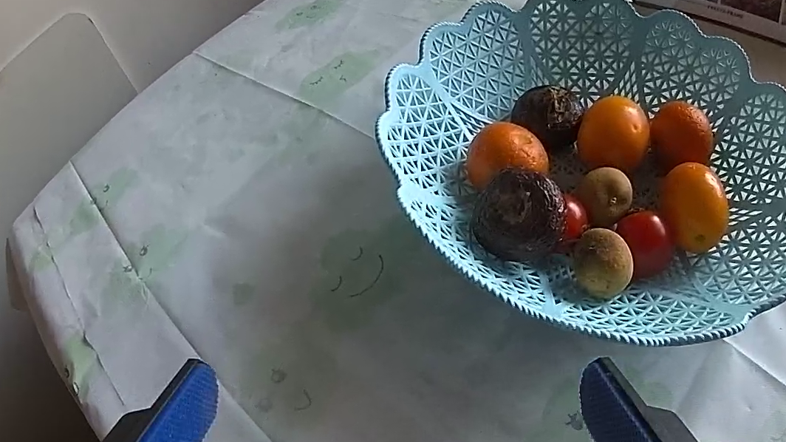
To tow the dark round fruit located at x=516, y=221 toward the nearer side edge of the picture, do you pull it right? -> yes
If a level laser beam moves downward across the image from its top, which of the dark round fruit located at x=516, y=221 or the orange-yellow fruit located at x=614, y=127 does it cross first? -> the orange-yellow fruit
